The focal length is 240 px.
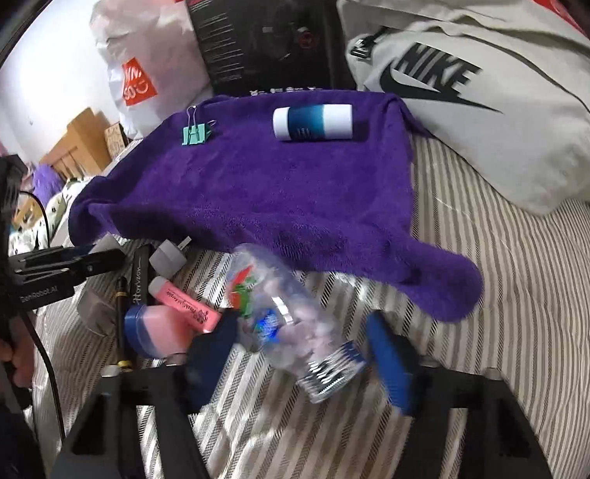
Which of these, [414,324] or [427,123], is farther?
[427,123]

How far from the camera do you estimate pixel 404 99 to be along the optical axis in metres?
0.197

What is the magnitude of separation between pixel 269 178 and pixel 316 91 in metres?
0.135

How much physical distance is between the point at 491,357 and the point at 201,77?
504 millimetres

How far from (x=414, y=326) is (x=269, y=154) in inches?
7.61

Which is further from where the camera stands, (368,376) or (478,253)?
(478,253)

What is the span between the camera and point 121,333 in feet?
0.395

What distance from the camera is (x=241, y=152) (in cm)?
23.7

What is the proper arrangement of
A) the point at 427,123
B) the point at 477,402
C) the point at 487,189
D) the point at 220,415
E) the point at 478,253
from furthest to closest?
1. the point at 427,123
2. the point at 487,189
3. the point at 478,253
4. the point at 220,415
5. the point at 477,402

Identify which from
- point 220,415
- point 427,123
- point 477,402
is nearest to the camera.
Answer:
point 477,402

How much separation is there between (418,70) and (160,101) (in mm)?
381

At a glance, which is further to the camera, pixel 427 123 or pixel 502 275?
pixel 427 123

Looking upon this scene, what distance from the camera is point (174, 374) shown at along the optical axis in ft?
0.208

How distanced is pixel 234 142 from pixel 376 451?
0.299 m

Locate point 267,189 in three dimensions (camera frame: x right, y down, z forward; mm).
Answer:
(-22, -41, 191)

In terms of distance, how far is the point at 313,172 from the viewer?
0.636 ft

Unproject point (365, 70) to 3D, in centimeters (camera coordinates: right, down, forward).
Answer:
(8.5, -21.2, 23.4)

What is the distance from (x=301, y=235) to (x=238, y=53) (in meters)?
0.337

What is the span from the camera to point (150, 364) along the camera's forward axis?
121mm

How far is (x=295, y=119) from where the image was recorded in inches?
8.08

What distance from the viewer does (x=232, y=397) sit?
0.341 feet

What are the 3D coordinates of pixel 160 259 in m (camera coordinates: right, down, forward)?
(-0.095, 0.013, 0.150)

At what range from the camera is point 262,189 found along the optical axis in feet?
0.630
